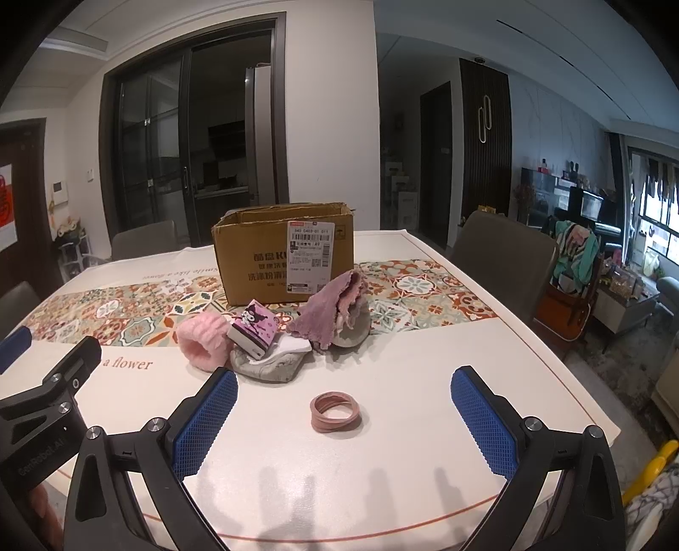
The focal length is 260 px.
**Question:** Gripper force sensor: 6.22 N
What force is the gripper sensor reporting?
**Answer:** 6.22 N

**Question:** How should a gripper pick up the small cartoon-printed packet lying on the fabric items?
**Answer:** Grip it gently by its sides so it isn't crushed and the fabric isn't dragged along.

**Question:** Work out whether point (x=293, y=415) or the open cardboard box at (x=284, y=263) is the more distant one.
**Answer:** The open cardboard box at (x=284, y=263)

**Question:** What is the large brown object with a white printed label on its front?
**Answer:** It is a cardboard box.

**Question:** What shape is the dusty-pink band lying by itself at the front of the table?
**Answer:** A ring

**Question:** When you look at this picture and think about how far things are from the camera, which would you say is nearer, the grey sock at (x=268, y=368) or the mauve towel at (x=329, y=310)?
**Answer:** The grey sock

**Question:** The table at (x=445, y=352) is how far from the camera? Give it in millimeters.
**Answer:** Approximately 327 millimetres

